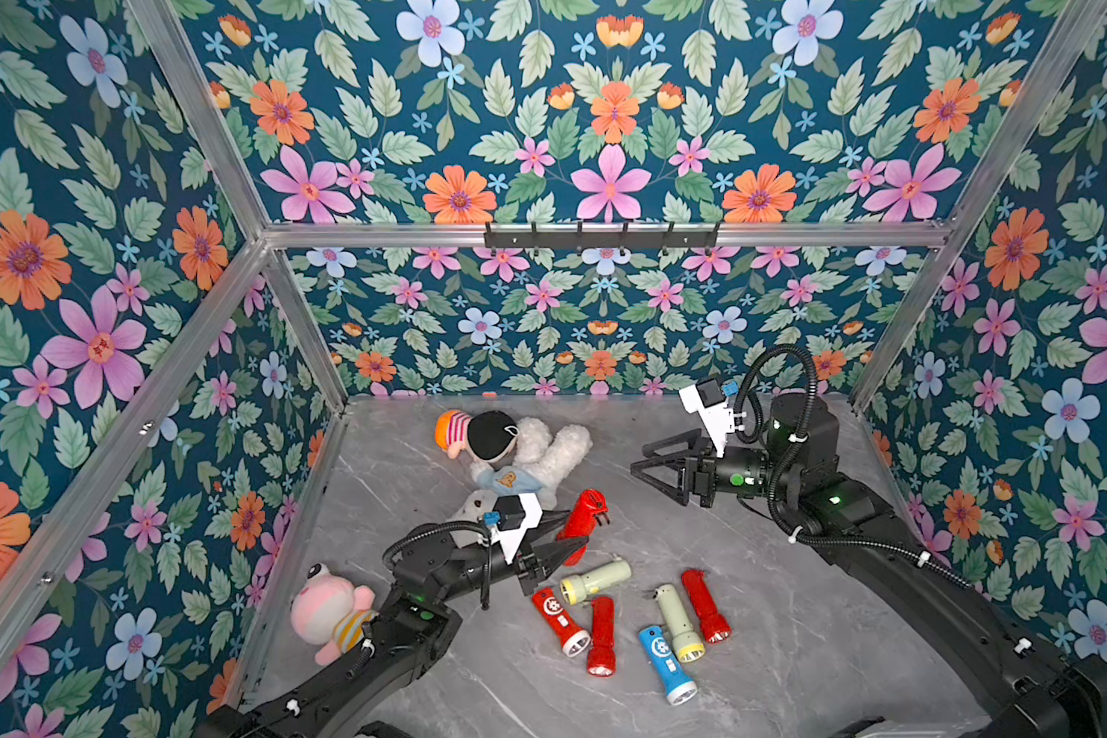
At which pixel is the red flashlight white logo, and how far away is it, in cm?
(575, 642), 84.4 cm
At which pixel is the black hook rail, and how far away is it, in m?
(531, 240), 0.935 m
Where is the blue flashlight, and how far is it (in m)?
(680, 690), 0.796 m
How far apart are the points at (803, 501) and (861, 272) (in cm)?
66.7
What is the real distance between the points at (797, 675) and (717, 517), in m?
0.296
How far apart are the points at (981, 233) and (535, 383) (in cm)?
85.6
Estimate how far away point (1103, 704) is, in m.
0.406
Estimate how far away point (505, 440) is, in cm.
106.2
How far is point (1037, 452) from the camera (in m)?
0.806
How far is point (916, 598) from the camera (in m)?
0.487
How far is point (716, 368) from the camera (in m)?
1.204
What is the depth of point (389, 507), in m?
1.051
